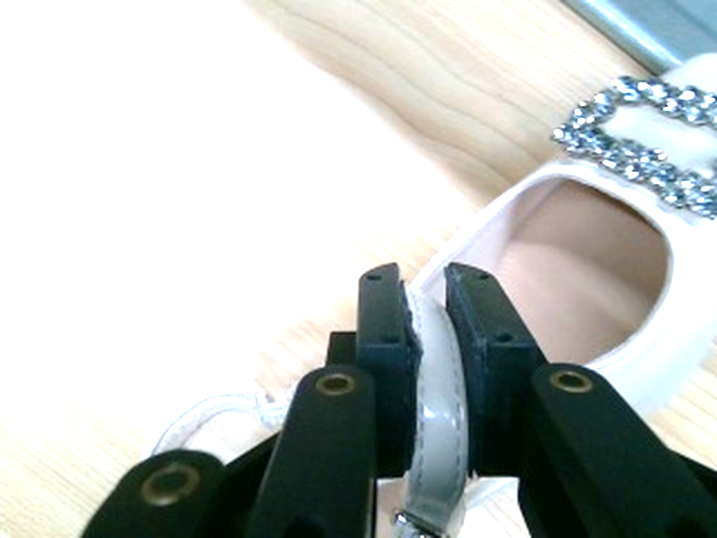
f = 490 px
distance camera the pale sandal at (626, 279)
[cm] 18 centimeters
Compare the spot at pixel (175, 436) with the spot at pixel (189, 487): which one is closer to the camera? the spot at pixel (189, 487)
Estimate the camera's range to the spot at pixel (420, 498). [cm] 8 centimeters
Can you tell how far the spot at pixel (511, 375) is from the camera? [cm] 8 centimeters
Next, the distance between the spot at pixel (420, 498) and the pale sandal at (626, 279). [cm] 14 centimeters
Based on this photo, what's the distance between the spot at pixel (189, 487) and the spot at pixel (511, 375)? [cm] 5 centimeters
